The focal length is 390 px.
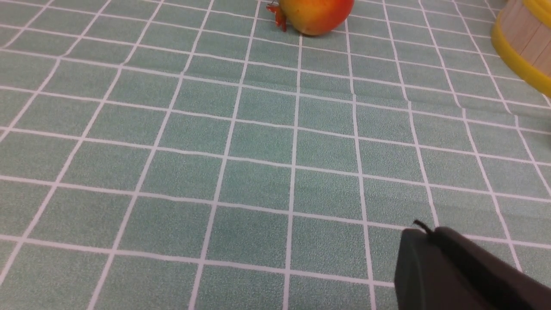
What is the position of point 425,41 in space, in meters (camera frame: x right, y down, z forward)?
(0.162, -0.129, 0.428)

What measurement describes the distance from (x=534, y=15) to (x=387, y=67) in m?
0.153

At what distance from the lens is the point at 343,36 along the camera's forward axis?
410mm

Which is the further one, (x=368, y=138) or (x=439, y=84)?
(x=439, y=84)

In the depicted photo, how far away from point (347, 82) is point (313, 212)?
153mm

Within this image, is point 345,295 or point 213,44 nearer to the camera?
point 345,295

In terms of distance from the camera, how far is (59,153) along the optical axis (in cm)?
25.4

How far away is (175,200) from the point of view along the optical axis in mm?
242

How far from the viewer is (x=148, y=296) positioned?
0.659ft

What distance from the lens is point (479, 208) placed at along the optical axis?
0.275 metres

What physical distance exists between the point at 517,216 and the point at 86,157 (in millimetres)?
297

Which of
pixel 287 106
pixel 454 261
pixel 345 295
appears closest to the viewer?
pixel 454 261

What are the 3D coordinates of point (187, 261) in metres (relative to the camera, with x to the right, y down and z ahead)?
(-0.051, 0.057, 0.217)

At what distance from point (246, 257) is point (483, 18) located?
0.450 metres

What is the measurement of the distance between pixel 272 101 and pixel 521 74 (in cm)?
27.2

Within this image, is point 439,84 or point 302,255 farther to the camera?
point 439,84

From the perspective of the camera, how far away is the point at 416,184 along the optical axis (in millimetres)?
281

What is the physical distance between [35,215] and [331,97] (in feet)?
0.756

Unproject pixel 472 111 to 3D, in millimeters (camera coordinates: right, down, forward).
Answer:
(171, -43, 345)

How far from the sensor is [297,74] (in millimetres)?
353

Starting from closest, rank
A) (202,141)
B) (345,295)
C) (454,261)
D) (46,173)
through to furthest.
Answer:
(454,261) < (345,295) < (46,173) < (202,141)

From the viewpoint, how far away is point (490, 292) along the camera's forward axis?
0.281 feet

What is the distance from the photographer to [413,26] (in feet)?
1.469
